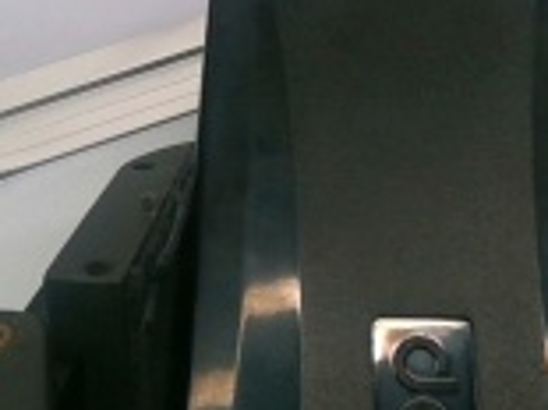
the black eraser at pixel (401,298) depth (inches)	3.1
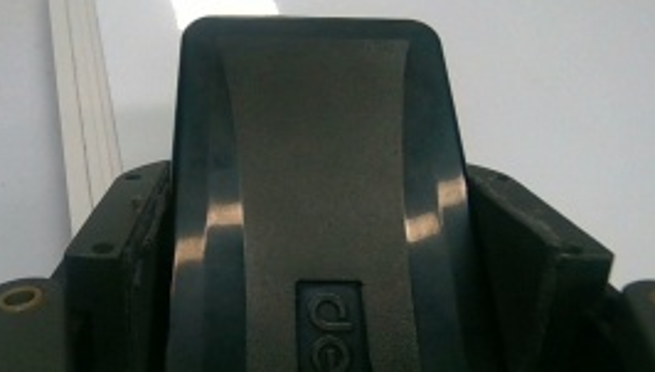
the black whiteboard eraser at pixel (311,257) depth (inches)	3.2
